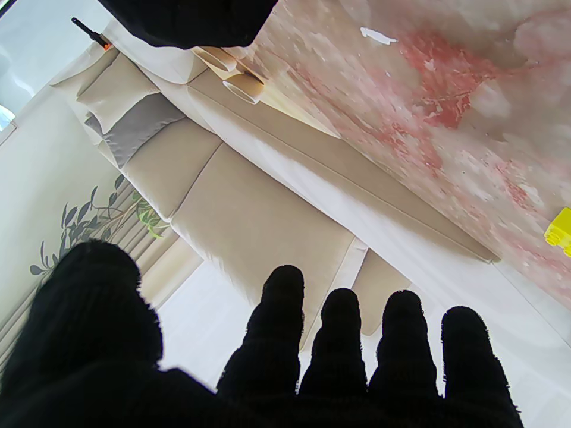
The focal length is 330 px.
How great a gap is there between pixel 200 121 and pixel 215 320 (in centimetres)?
43.3

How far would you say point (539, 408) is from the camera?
39.2 centimetres

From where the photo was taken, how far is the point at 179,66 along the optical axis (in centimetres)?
87.6

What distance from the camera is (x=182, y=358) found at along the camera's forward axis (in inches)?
24.75

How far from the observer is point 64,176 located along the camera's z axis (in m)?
0.856

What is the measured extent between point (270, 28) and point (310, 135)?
0.839 feet

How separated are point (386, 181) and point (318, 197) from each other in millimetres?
125

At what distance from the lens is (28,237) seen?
83.4 centimetres

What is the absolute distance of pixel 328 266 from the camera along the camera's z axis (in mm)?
570

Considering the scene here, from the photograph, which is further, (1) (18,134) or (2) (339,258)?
(1) (18,134)

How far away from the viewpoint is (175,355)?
63.4 centimetres

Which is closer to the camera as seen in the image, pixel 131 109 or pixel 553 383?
pixel 553 383

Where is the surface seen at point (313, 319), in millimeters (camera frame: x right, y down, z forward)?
(49, 180, 550)

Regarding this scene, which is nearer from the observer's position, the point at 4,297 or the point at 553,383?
the point at 553,383

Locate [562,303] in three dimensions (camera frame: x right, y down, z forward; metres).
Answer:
(0.375, 0.121, 0.401)

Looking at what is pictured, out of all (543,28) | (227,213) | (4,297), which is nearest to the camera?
(543,28)

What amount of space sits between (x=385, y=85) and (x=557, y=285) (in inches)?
12.62

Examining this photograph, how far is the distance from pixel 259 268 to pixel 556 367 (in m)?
0.474

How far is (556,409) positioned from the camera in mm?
384

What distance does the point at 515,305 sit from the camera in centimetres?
44.4

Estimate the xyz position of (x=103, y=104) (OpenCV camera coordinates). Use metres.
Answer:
(-0.474, -0.285, 0.901)

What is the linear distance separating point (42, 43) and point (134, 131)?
2021 mm

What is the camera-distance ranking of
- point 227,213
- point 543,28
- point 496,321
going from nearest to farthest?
point 543,28 < point 496,321 < point 227,213
